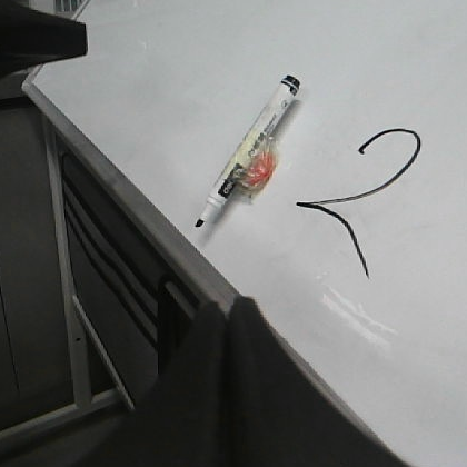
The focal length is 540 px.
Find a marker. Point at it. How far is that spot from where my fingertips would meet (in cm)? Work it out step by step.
Where the fingertips would meet: at (232, 340), depth ≈ 11.7 cm
Marker: at (270, 116), depth ≈ 41.8 cm
Ahead = object depth − fingertip depth = 41.8 − 11.7 = 30.1 cm
Right of the fingertips ≈ 3.1 cm
Down from the fingertips ≈ -9.1 cm
Total distance = √(ahead² + right² + down²) = √(30.1² + 3.1² + (-9.1)²) = 31.6 cm
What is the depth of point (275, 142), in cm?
43.3
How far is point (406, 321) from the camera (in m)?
0.30
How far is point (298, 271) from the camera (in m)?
0.36
